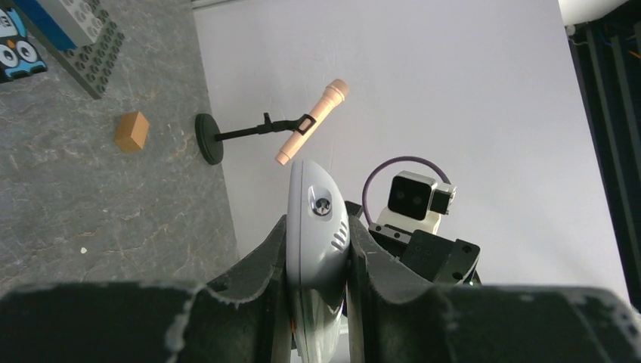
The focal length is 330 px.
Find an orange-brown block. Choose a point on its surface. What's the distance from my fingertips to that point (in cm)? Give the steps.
Where the fingertips would meet: at (320, 224), depth ≈ 14.9 cm
Orange-brown block: at (132, 130), depth ≈ 41.1 cm
Ahead = object depth - fingertip depth = 41.1 - 14.9 = 26.2 cm
Right of the fingertips ≈ -24.3 cm
Down from the fingertips ≈ -8.5 cm
Distance = √(ahead² + right² + down²) = √(26.2² + (-24.3)² + (-8.5)²) = 36.7 cm
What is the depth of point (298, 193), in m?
0.102
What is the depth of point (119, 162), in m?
0.410
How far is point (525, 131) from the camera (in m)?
0.826
